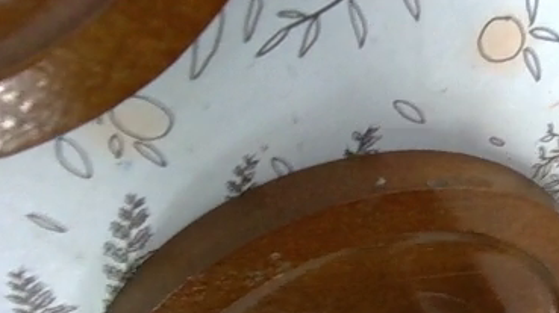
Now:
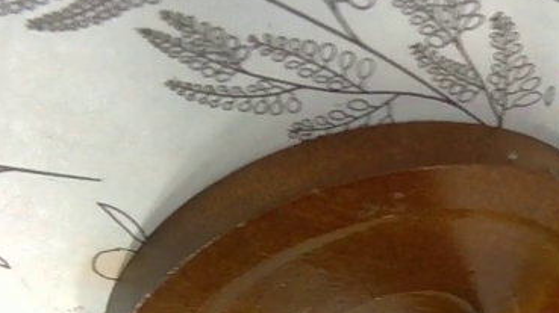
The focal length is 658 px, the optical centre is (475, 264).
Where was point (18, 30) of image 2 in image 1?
out of view
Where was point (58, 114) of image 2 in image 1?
out of view
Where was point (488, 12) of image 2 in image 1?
out of view
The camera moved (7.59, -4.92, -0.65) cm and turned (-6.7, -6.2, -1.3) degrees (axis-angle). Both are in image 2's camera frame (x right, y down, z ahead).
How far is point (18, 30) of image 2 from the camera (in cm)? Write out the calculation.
Match in image 1: out of view, so can't triangulate
Estimated depth ≈ 7.7 cm
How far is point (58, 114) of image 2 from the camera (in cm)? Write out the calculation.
Match in image 1: out of view, so can't triangulate
Estimated depth ≈ 8.5 cm
